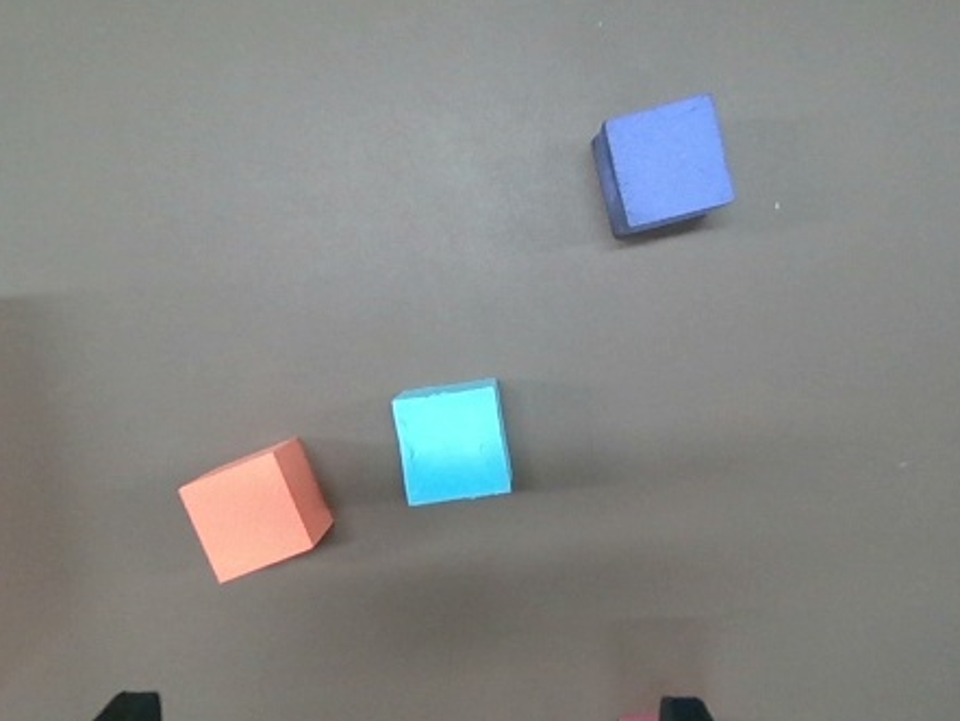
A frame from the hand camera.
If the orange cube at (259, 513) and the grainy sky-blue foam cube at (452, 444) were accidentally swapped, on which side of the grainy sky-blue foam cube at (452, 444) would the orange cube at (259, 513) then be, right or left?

right

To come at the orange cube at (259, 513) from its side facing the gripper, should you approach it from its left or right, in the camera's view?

right

